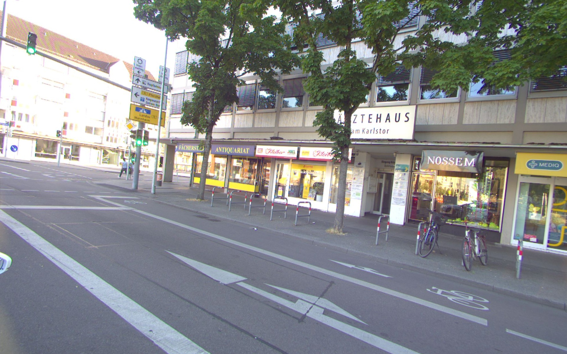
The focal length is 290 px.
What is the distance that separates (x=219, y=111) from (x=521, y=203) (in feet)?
41.4

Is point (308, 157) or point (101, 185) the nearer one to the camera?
point (308, 157)

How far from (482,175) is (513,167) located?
1313 millimetres

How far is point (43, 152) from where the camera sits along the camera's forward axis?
47.9 metres

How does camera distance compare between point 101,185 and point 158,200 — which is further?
point 101,185

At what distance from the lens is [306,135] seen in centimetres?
1541

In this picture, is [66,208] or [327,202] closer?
[66,208]

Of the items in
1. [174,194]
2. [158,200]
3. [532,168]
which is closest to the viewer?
[532,168]

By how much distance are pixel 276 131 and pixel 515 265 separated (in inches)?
474

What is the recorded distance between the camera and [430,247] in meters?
7.50

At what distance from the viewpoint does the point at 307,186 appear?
15.7m

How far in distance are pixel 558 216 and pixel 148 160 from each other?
219 feet

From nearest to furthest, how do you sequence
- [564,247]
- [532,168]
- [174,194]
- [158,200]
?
1. [532,168]
2. [564,247]
3. [158,200]
4. [174,194]

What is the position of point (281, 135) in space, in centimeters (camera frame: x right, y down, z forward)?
(-18, -267, 1639)

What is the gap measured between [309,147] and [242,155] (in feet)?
13.8

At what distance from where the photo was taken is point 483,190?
38.0ft

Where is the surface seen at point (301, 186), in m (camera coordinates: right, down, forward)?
(1.00, 0.12, 17.76)

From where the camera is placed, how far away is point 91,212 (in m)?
8.08

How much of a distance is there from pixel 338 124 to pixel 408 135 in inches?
118

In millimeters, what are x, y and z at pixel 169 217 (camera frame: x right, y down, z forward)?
(-3623, 978, 9166)

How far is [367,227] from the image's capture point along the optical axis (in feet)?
35.8

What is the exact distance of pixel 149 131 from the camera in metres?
62.8

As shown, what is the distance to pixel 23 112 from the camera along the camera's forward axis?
44448mm
